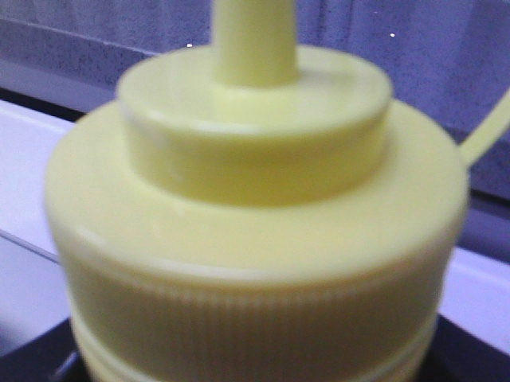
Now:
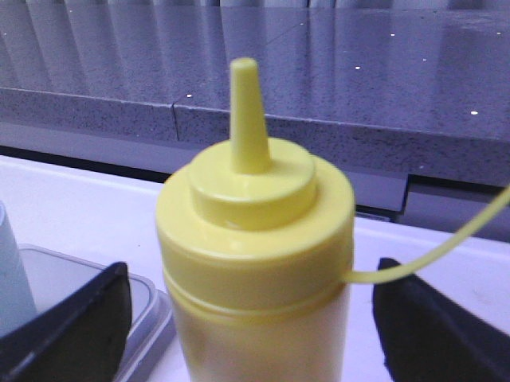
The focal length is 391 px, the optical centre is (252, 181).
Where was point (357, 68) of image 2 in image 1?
[392, 35]
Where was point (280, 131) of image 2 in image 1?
hidden
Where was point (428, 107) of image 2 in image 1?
[482, 98]
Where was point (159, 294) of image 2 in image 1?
hidden
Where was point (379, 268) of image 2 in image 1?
on the gripper
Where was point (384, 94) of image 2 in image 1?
[427, 73]
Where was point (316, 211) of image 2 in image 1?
moved
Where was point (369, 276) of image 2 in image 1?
moved
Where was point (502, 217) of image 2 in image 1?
out of view
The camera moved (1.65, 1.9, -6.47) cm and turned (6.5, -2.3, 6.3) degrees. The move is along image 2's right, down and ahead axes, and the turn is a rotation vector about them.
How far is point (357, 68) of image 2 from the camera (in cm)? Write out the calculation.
Same point in image 1: (392, 35)
Lens distortion: small
With the camera's turn undone = (392, 35) rotated by (-6.5, 2.3, -6.3) degrees = (390, 67)
Disparity in x = 390 - 357 = 33 px
Pixels from centre = 390 - 252 = 138 px
Depth = (focal length * move right - pixels from centre * move ahead) / disparity = (391 * 1.65 - 138 * (-6.47)) / 33 = (645.15 - (-892.86)) / 33 = 1538.01 / 33 = 46.6 cm
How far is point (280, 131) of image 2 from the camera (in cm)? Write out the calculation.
Same point in image 1: hidden, so can't triangulate
Estimated depth ~ 35.8 cm
